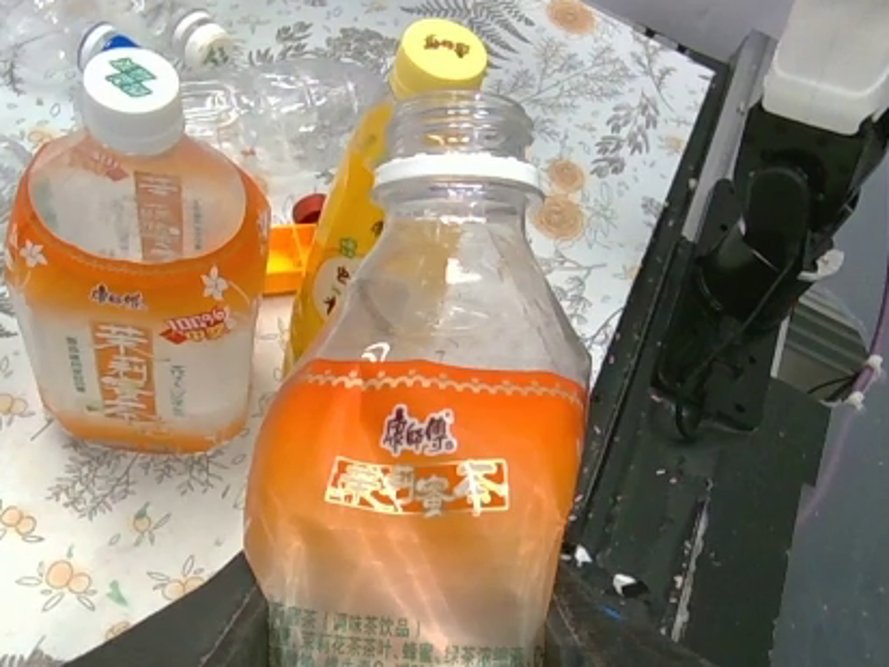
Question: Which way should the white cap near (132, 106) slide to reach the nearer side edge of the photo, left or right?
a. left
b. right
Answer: a

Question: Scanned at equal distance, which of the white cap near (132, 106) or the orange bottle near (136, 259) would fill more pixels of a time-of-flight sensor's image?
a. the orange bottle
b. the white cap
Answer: a

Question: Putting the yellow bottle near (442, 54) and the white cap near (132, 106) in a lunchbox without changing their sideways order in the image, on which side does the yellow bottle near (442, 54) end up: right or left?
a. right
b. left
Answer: a

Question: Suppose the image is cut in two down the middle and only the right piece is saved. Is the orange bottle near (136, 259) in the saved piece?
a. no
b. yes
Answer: a

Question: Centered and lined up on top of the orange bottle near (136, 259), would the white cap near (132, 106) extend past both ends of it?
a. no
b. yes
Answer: a

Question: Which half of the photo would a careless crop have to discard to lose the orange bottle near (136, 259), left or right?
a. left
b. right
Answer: a

